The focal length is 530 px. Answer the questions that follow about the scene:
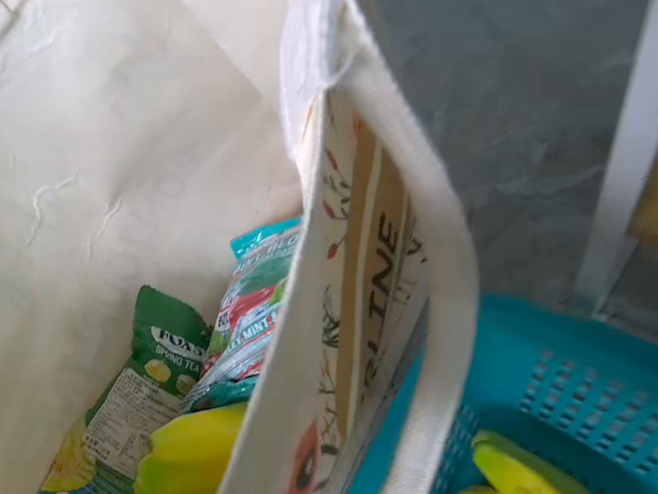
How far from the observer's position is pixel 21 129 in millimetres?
262

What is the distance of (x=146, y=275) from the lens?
0.337 meters

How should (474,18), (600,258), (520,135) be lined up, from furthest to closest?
(474,18), (520,135), (600,258)

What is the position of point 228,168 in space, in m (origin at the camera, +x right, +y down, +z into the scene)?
(-0.066, -0.046, 0.334)

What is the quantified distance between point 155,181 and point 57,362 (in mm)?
123

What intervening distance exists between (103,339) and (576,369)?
0.270 m

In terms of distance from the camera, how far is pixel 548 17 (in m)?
0.478

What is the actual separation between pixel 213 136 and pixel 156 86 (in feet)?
0.160

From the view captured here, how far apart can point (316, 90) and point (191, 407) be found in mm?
217

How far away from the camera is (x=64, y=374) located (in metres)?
0.308

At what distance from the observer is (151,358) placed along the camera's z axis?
0.316m

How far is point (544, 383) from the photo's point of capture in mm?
310

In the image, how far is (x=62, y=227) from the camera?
0.295m

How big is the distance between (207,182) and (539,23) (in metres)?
0.316

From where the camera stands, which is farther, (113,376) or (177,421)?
(113,376)

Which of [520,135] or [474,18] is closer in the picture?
[520,135]

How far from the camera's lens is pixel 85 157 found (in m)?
0.284

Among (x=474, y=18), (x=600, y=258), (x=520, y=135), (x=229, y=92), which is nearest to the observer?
(x=600, y=258)

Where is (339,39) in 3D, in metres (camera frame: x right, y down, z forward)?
(0.001, -0.045, 0.128)

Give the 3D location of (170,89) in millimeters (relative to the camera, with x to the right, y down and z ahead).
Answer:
(-88, -80, 282)

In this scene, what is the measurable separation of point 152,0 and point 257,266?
149mm

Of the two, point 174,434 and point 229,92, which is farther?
point 229,92

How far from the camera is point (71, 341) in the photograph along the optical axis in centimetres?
31.0
